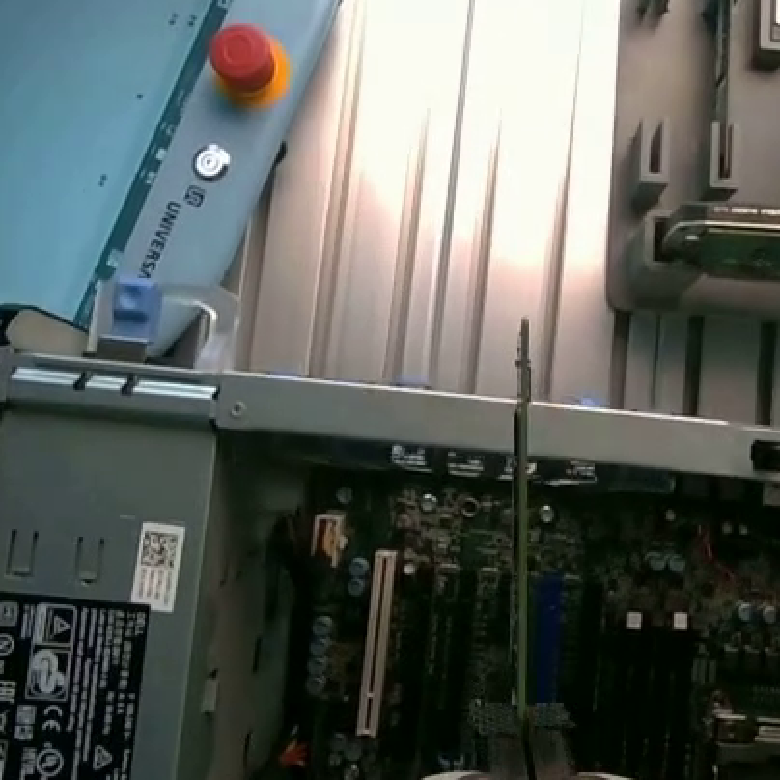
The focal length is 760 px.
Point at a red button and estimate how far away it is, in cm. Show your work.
Pixel: (244, 62)
Edge pixels: (242, 26), (242, 91)
Size in the image = 91 - 26 = 65 px
Real size ≈ 3.0 cm
Depth = focal length · real size / size in the image = 760 · 3.0 / 65 = 35.1 cm
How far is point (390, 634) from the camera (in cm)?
36.9
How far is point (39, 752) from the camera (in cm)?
22.1
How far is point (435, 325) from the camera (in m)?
0.402
